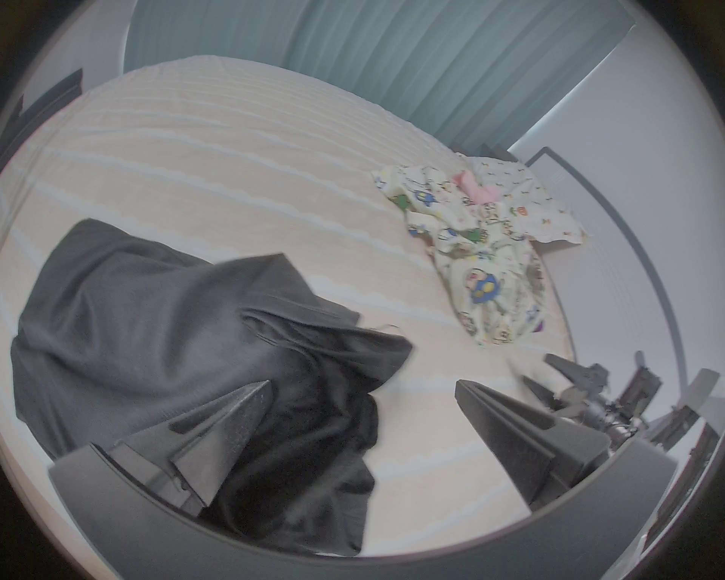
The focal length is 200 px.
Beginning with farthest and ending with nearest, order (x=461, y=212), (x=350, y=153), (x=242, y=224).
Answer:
(x=350, y=153) > (x=461, y=212) > (x=242, y=224)

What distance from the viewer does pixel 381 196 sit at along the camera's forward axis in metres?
0.294

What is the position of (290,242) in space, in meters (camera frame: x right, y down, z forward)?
(-0.068, -0.046, 0.180)

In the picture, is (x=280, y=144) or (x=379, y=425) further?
(x=280, y=144)

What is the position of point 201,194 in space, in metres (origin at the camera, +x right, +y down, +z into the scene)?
(-0.165, -0.099, 0.155)

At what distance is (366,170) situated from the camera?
1.034ft

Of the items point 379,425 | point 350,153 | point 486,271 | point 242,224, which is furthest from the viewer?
point 350,153

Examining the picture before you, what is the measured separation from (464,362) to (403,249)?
0.166m

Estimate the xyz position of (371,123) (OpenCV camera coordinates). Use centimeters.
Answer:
(3.2, -52.6, 50.5)

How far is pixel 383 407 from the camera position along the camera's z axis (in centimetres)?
15.1

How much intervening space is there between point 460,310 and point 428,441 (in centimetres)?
15.8

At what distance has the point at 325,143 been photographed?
11.95 inches

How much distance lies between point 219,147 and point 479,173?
1.070 m

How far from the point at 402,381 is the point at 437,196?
10.79 inches

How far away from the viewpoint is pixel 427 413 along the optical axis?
6.54 inches

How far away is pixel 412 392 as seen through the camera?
0.170 m

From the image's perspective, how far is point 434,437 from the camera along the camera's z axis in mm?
157

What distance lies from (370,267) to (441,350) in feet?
0.408

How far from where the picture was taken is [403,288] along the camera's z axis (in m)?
0.222

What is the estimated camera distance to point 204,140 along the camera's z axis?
0.185 metres

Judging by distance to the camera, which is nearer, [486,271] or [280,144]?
[486,271]

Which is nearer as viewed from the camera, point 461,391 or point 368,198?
point 461,391

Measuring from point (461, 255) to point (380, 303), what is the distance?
0.132 meters
